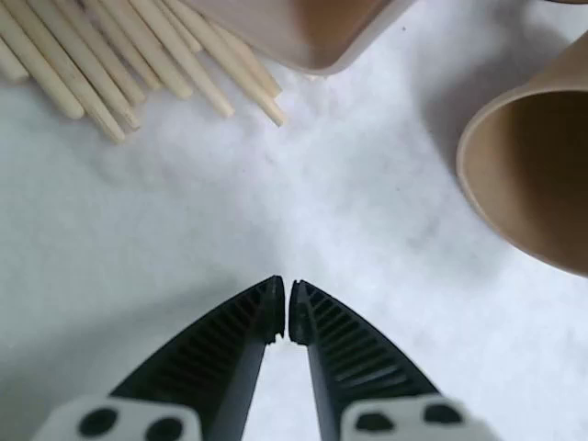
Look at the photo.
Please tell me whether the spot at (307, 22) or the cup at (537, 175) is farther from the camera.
The cup at (537, 175), it's more distant.
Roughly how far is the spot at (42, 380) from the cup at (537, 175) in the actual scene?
Straight line: 0.184 meters.
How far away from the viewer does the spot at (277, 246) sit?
Close to 0.136 meters.
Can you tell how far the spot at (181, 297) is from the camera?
The depth is 0.128 meters.
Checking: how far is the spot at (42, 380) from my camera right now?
About 0.119 meters from the camera.
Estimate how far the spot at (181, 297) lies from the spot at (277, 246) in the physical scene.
About 0.034 meters apart.
